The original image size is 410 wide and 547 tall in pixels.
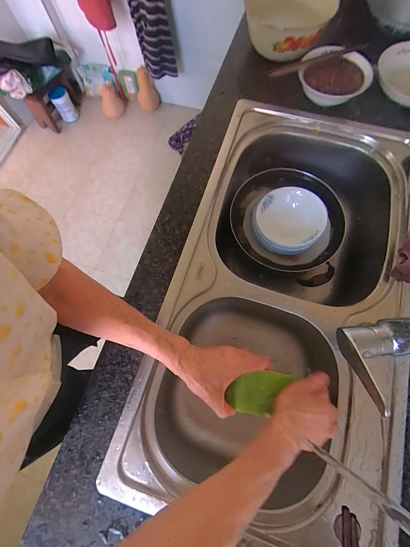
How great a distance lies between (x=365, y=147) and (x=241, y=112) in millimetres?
278

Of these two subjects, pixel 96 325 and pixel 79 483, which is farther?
pixel 79 483

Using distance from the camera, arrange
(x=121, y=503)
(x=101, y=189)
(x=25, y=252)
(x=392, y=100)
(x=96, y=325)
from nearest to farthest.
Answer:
(x=25, y=252) < (x=96, y=325) < (x=121, y=503) < (x=392, y=100) < (x=101, y=189)

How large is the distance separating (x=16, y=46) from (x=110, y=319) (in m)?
1.506

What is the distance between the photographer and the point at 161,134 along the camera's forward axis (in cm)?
134.3

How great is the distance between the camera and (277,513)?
0.337 meters

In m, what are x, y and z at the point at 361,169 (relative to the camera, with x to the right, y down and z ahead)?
(0.352, -0.233, 0.532)

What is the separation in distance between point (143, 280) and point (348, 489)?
0.444 meters

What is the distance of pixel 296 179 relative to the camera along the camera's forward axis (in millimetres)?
562

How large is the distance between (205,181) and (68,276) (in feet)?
1.079

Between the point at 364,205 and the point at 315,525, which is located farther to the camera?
the point at 364,205

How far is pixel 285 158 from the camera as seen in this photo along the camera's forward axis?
565 mm

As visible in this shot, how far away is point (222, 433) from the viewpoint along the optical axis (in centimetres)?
48.2

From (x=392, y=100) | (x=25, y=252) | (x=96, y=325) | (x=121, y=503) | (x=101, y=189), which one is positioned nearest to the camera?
(x=25, y=252)

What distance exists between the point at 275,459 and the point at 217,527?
8.6 cm

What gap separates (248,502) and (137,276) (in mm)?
340

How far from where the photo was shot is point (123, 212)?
51.48 inches

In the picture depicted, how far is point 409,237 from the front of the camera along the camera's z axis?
1.412 feet

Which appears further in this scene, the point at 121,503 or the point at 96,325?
the point at 121,503

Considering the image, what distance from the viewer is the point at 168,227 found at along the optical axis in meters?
0.461

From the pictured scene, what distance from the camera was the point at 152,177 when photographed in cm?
132.8

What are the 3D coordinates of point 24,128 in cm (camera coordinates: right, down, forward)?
(-107.1, -85.6, 140.5)

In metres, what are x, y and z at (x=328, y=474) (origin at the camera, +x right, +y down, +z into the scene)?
(0.181, 0.294, 0.348)
